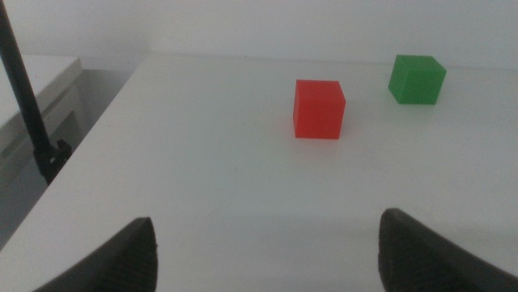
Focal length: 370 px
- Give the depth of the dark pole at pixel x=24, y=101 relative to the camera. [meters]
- Looks like 0.436 m.
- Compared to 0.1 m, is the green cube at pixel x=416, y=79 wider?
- no
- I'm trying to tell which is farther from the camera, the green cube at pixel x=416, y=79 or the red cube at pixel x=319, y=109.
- I'd go with the green cube.
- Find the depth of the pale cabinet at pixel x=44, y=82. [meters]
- I'd estimate 0.540 m.
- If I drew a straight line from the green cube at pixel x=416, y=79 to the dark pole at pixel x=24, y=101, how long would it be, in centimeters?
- 48.8 cm or so.
